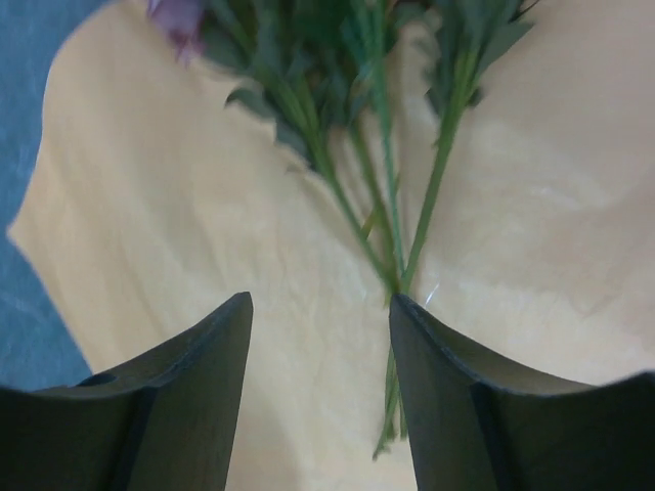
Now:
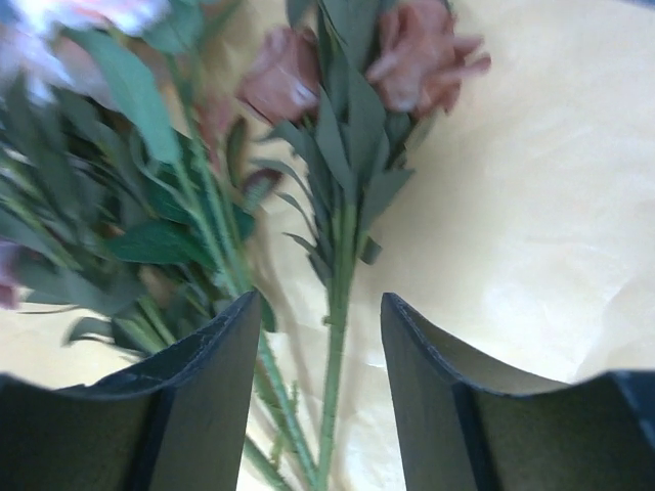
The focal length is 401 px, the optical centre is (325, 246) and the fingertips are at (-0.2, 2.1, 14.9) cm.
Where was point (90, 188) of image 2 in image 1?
out of view
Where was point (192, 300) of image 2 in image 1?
[332, 91]
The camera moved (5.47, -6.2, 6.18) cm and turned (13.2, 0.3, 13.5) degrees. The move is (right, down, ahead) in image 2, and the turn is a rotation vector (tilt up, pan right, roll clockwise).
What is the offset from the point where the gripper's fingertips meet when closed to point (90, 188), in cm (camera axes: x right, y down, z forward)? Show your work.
In image 1: out of view, so can't triangulate
Estimated depth ~ 18.9 cm
Right of the camera = (x - centre x) * depth / focal length = (90 - 325) * 18.9 / 401 = -11.1 cm
Down from the camera = (y - centre y) * depth / focal length = (188 - 246) * 18.9 / 401 = -2.7 cm
Offset = (right, down, depth) - fingertips = (-11.1, -2.7, 18.9) - (-0.2, 2.1, 14.9) = (-10.9, -4.8, 4.0) cm
Is that point where the fingertips would close? no
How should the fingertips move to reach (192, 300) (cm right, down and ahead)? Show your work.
In image 1: (332, 91)
Lens distortion: small
Corrected for the turn = (332, 91) rotated by (-13.2, -0.3, -13.5) degrees = (306, 192)
Disparity in x = 306 - 192 = 114 px
Pixels from centre = 306 - 325 = -19 px
Depth = (focal length * move right - pixels from centre * move ahead) / disparity = (401 * 5.47 - (-19) * 6.18) / 114 = (2193.47 - (-117.42)) / 114 = 2310.89 / 114 = 20.3 cm
Right of the camera = (x - centre x) * depth / focal length = (192 - 325) * 20.3 / 401 = -6.7 cm
Down from the camera = (y - centre y) * depth / focal length = (300 - 246) * 20.3 / 401 = 2.7 cm
Offset = (right, down, depth) - fingertips = (-6.7, 2.7, 20.3) - (-0.2, 2.1, 14.9) = (-6.5, 0.6, 5.4) cm
Is that point where the fingertips would close? no
